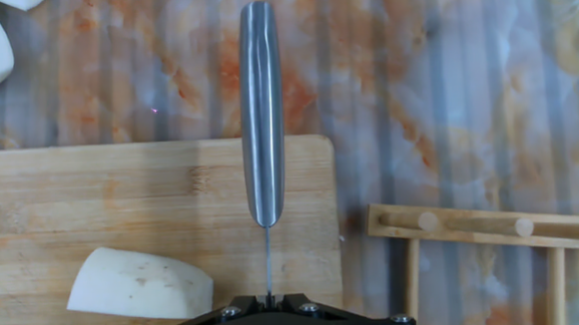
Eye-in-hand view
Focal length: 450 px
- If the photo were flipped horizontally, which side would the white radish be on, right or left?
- Right.
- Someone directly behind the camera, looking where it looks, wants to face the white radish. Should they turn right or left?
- Left.
